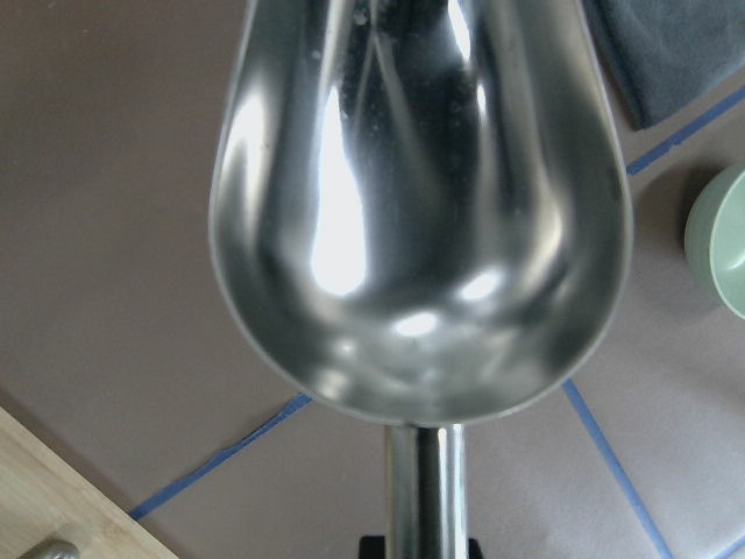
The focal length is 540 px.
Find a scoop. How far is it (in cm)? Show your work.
Pixel: (420, 209)
Opposite edges: (218, 279), (622, 279)
Apparent size = 622 - 218 = 404 px
True size ≈ 10.3 cm
Depth = focal length * true size / apparent size = 540 * 10.3 / 404 = 13.8 cm
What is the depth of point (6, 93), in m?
0.33
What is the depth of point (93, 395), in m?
0.38
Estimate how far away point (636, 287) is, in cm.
45.0
